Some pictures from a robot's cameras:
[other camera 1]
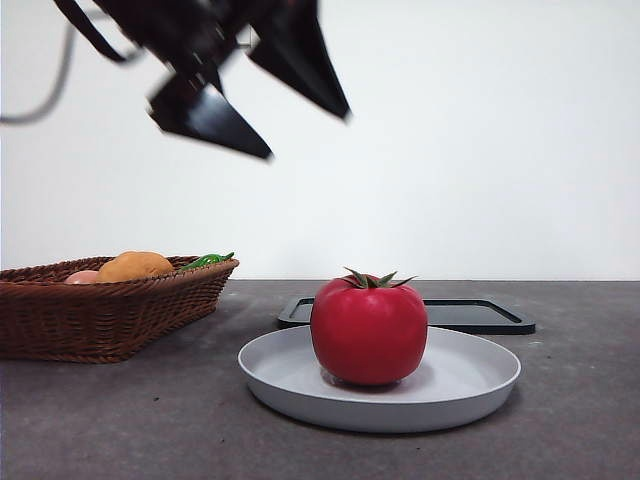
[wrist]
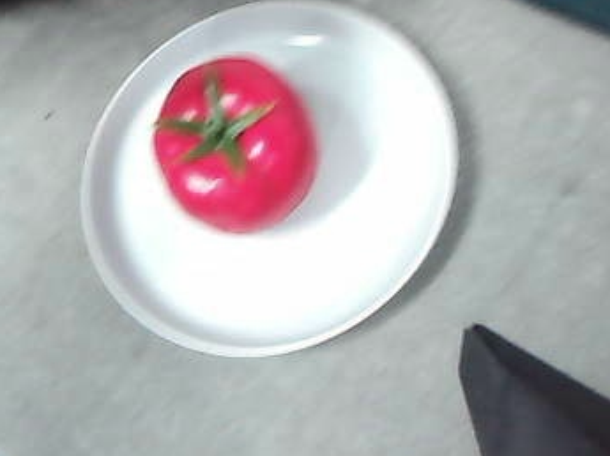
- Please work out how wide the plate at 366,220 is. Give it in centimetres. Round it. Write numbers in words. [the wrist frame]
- Nineteen centimetres
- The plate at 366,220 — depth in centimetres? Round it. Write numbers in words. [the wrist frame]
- Thirty-eight centimetres
